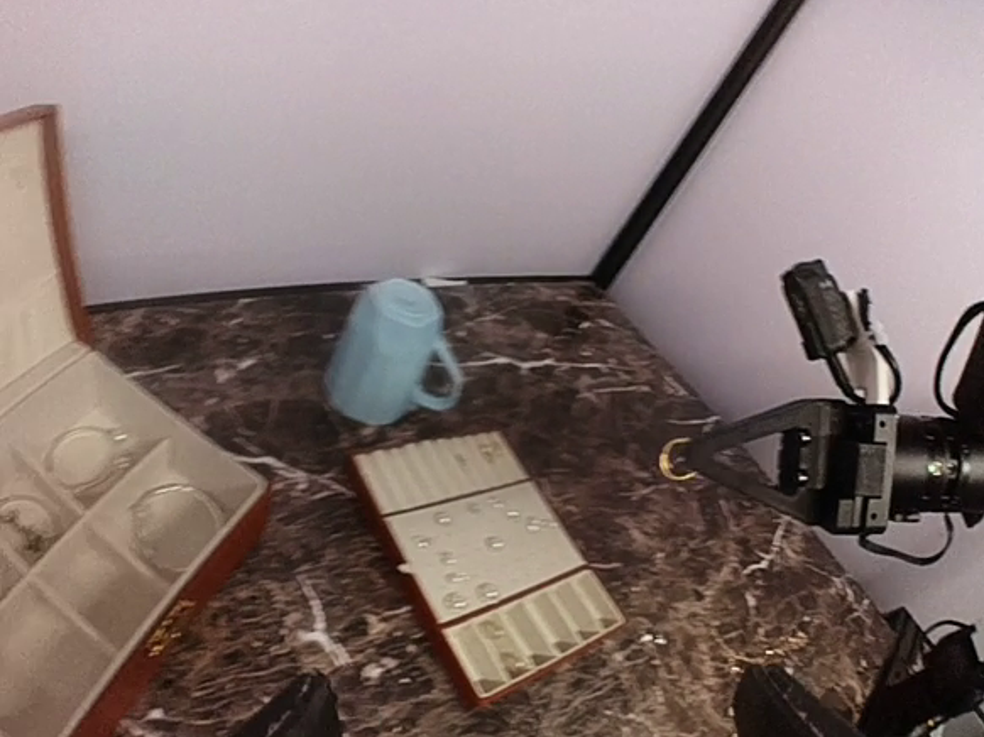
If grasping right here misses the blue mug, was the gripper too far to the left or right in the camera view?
right
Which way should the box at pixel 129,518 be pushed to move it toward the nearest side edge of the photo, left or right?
left
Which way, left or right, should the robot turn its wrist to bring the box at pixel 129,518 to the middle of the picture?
left
